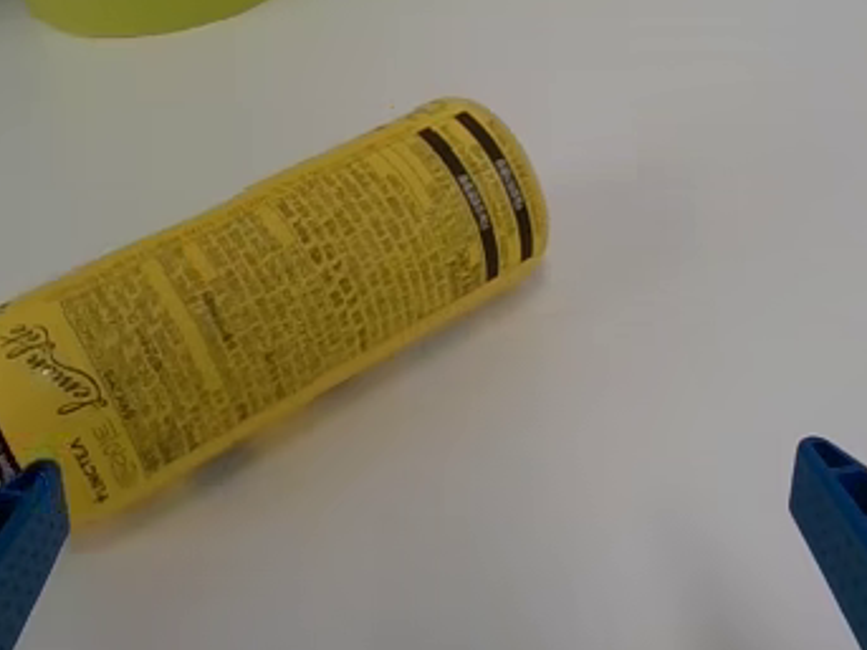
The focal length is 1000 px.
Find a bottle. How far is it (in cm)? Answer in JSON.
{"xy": [145, 367], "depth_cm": 24.7}
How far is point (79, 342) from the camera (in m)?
0.245
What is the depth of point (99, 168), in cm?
40.6
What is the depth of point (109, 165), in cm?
40.7
